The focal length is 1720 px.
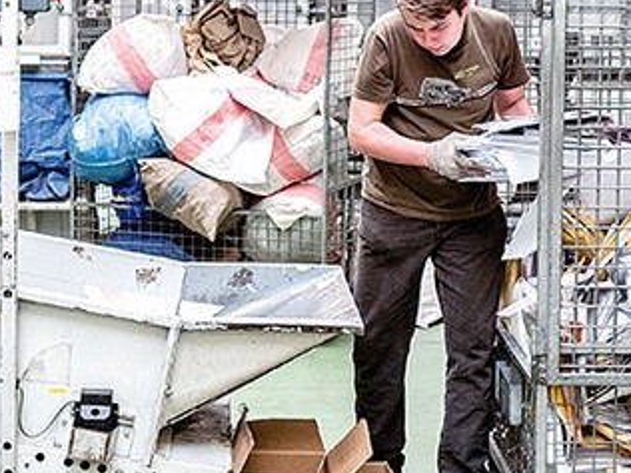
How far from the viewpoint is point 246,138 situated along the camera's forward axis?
619 centimetres

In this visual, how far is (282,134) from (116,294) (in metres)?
2.17

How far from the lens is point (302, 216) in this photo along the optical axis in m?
6.20

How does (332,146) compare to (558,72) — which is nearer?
(558,72)

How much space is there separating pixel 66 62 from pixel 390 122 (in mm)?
3803

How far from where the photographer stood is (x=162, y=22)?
6.33 meters

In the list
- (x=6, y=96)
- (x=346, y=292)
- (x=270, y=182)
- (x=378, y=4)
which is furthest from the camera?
(x=378, y=4)

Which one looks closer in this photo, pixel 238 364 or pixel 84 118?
pixel 238 364

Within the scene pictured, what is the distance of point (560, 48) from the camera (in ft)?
11.3

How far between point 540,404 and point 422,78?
814 mm

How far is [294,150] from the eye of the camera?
20.2 feet

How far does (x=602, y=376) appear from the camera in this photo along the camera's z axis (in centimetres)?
353

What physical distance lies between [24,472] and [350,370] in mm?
2386

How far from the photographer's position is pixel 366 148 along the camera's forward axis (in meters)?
3.90

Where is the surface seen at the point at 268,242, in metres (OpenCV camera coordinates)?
(-0.17, 0.02, 6.30)

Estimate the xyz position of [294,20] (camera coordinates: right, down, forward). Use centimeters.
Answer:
(-8, -88, 709)

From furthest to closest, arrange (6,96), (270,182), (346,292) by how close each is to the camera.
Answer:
(270,182) → (346,292) → (6,96)

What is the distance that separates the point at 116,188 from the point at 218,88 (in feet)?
2.09

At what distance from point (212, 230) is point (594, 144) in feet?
9.12

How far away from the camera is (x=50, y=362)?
12.2 feet

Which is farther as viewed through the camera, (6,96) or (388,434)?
(388,434)

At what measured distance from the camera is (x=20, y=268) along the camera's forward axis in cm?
432

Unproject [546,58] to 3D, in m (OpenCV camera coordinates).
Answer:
(0.47, -0.36, 3.49)
